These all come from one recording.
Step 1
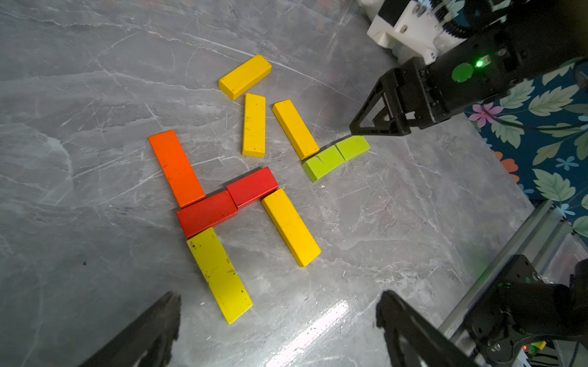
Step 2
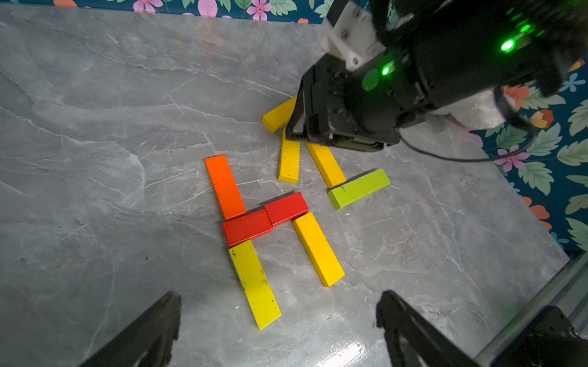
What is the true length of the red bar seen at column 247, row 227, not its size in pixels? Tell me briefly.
Probably 2.3 in.
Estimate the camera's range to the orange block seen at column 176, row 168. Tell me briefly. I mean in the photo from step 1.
Close to 9.3 in.
